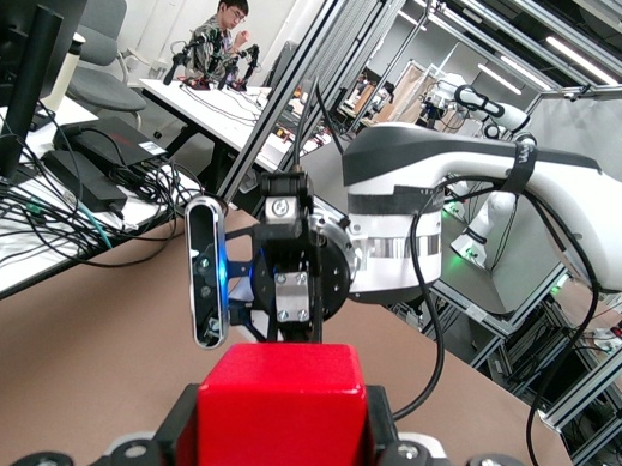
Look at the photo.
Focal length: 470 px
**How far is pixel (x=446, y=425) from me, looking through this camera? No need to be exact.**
About 105 cm

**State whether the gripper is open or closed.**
The gripper appears to be partly open, with its jaws on either side of a red block.

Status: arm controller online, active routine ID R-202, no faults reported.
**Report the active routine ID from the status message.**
R-202

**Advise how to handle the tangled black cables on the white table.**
Lift and separate them gently without yanking, so no plugs or connected devices get pulled loose.

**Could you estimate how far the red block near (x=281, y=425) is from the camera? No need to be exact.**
About 14 cm

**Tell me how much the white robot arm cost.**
I can't tell what the robot arm cost from a photo.

